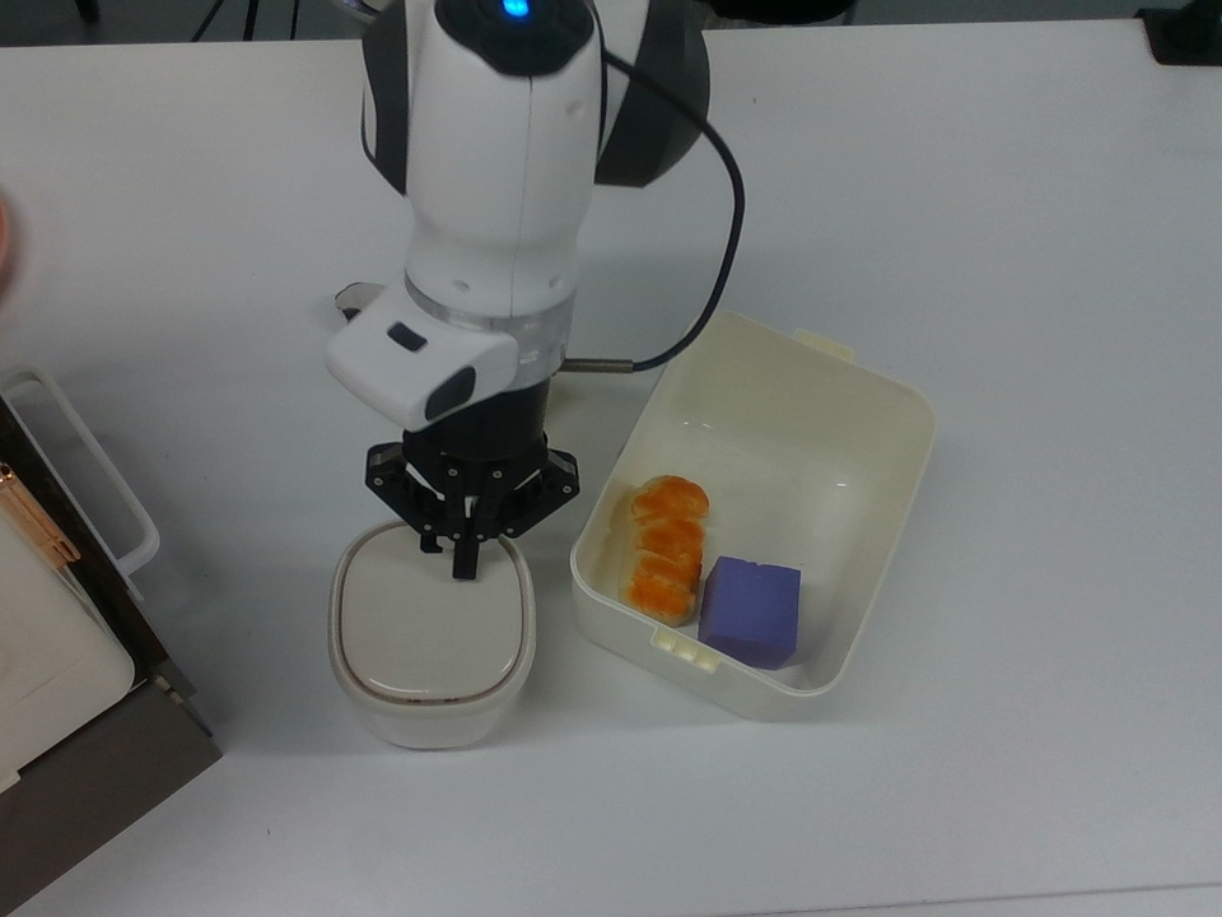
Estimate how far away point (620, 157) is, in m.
0.59
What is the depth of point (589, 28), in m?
0.48
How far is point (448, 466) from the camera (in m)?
0.64
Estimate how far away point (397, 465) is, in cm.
66.0
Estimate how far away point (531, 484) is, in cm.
68.8
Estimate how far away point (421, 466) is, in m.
0.65
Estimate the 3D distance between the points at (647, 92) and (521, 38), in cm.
12.0
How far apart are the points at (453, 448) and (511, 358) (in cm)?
7.8
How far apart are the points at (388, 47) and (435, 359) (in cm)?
15.5
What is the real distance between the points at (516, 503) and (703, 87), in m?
0.27
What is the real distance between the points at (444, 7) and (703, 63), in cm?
16.2
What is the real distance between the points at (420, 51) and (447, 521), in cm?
27.5
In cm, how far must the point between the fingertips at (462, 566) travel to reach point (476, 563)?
1.5
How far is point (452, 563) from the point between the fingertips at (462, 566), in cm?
1.9
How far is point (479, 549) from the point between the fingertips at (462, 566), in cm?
2.7
